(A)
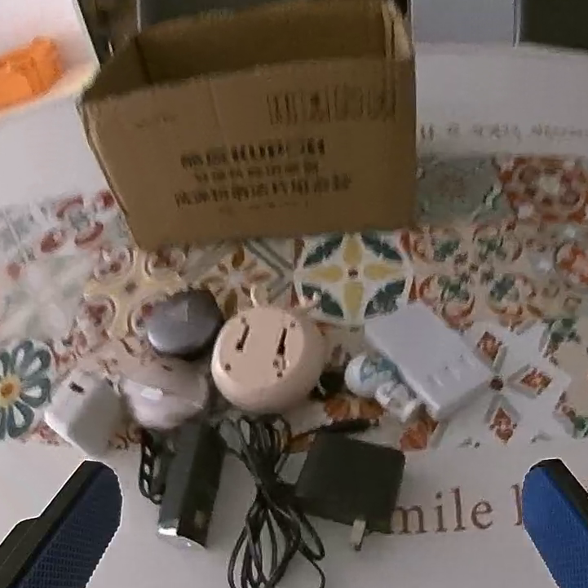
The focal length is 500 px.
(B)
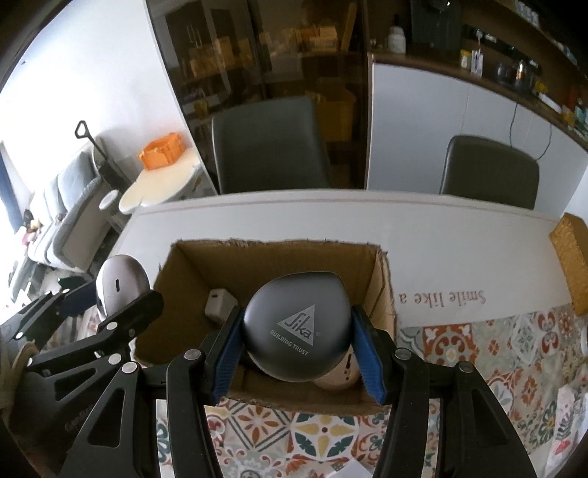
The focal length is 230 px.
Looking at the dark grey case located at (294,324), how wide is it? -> 50 mm.
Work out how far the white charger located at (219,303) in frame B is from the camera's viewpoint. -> 291 mm.
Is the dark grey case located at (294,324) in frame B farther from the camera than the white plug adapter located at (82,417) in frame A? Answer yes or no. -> No.
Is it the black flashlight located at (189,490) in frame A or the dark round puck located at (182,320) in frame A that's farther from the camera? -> The dark round puck.
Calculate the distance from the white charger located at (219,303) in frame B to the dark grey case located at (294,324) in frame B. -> 225 mm.
